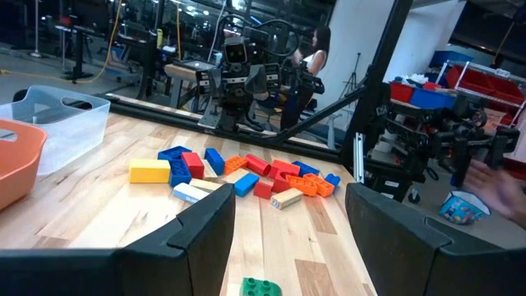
<question>In image coordinates, is the end effector's position left of the orange tub at (22, 138)?</question>
<answer>no</answer>
<question>In camera terms, the target is the small blue block at (212, 156): what left/right, up/down and forward/back move should the orange tub at (22, 138) make to get there?</question>
<answer>191 mm to the right / 25 mm down / 167 mm forward</answer>
